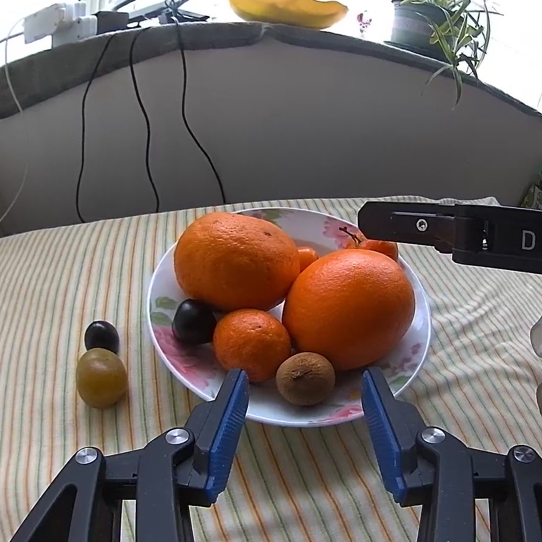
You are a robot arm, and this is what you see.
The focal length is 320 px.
- 3D distance between the brown kiwi near (306, 378) and the floral plate near (195, 366) (cm): 5.9
- grip width for the brown kiwi near (306, 378) (cm): 2.7
